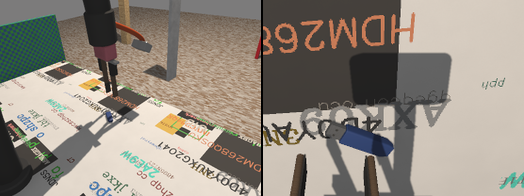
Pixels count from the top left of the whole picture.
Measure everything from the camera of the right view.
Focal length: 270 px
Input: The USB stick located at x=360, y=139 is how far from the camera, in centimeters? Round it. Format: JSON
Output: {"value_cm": 20}
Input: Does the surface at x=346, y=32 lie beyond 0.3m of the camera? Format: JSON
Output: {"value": false}
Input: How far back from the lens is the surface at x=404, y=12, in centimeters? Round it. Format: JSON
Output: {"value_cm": 16}
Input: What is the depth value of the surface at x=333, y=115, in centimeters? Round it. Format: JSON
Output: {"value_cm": 19}
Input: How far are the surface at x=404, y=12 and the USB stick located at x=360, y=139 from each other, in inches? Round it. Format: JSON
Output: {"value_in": 4}
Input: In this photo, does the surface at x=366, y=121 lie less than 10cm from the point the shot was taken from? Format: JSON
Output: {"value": false}
